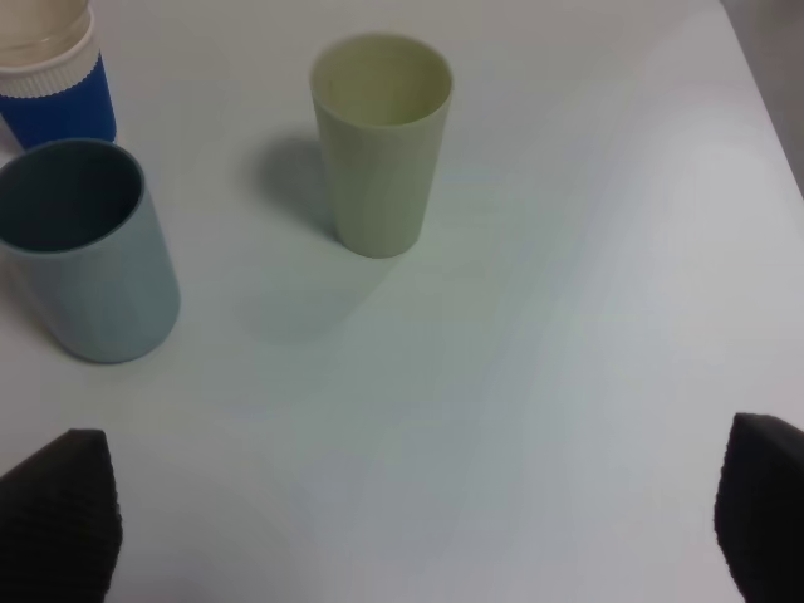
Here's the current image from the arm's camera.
* **shallower of the teal cup @ [87, 253] and the blue-banded cup @ [53, 82]:** The teal cup
* **Distance (the blue-banded cup @ [53, 82], the teal cup @ [87, 253]):** 152 mm
* **the pale yellow-green cup @ [381, 145] len:** 120 mm
* **the pale yellow-green cup @ [381, 145] - width:** 62 mm
